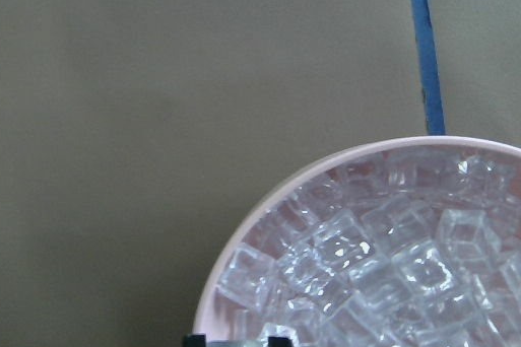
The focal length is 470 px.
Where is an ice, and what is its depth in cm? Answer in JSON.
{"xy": [470, 241], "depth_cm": 22.9}
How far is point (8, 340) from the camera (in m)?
0.312
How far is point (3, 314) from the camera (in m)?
0.311
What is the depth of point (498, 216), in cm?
22.6
